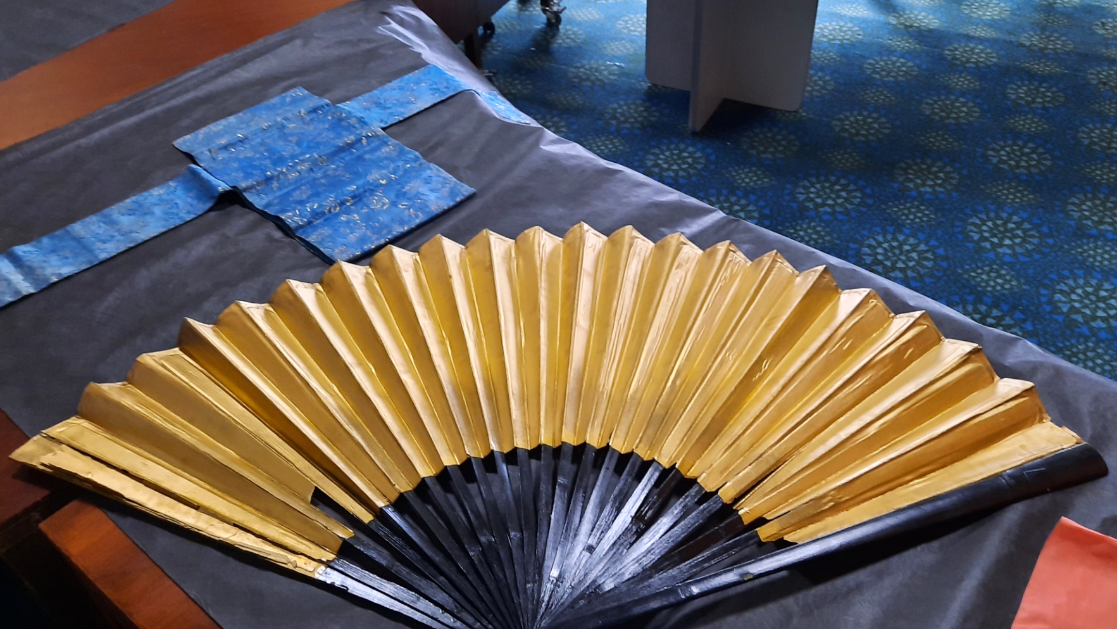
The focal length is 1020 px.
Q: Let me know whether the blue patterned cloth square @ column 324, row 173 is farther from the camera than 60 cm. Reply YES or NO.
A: YES
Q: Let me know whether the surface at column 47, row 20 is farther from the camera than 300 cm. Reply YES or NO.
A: NO
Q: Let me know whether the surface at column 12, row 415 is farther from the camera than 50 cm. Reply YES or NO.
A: YES
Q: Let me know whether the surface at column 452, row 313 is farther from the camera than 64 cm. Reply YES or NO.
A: YES
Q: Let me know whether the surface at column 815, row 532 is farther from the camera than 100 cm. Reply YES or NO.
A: NO
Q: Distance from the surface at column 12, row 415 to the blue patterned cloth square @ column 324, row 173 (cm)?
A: roughly 44.7 cm
